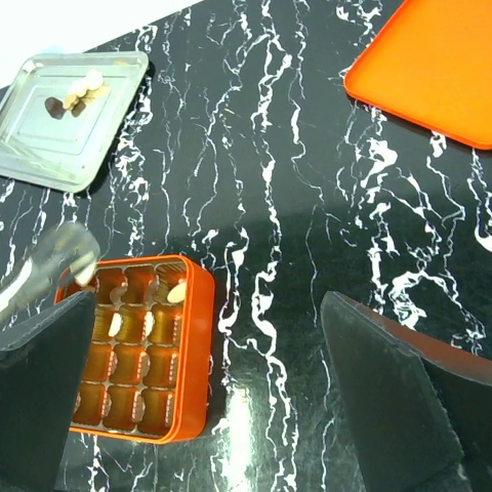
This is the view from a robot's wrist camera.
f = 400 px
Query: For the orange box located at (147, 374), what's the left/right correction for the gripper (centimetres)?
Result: left by 6.7 cm
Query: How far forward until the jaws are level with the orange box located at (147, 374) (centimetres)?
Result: 9.5 cm
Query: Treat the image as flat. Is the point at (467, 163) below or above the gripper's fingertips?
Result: above
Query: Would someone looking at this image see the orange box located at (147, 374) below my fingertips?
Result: yes
